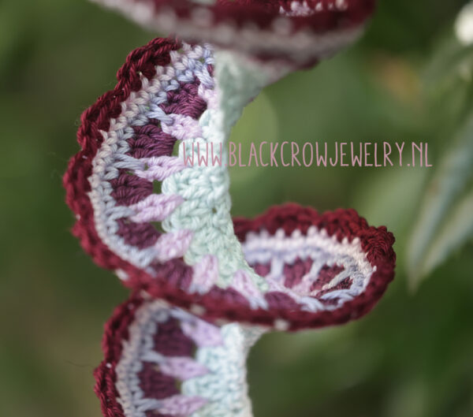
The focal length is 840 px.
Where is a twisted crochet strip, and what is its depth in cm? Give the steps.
Position in the image: (204, 210)
Edge pixels: (86, 115), (346, 318)
Span in the image = √((346 − 86)² + (318 − 115)²) = 330 px
Physical span ≈ 7.8 cm
Depth = focal length × physical span ÷ span in the image = 840 × 7.8 ÷ 330 = 19.9 cm
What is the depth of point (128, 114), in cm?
20.6
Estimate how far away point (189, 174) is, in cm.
19.9
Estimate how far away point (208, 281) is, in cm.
18.6
